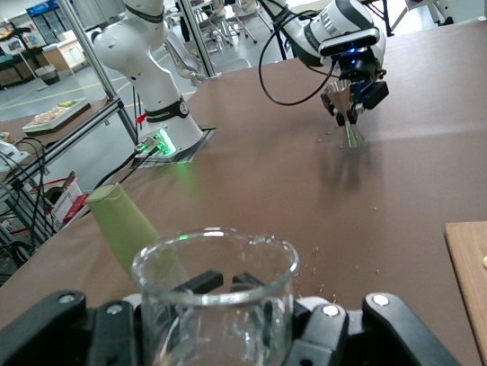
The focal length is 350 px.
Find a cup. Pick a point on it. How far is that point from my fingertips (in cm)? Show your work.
Where the fingertips would meet: pixel (231, 278), depth ≈ 16.4 cm
Cup: pixel (215, 285), depth ≈ 13.7 cm
Ahead = object depth − fingertip depth = 13.7 − 16.4 = -2.7 cm
Right of the fingertips ≈ -0.5 cm
Down from the fingertips ≈ -0.7 cm
Total distance = √(ahead² + right² + down²) = √((-2.7)² + (-0.5)² + (-0.7)²) = 2.8 cm
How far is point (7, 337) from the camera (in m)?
0.08
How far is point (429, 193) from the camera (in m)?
0.62
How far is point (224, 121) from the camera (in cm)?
116.9
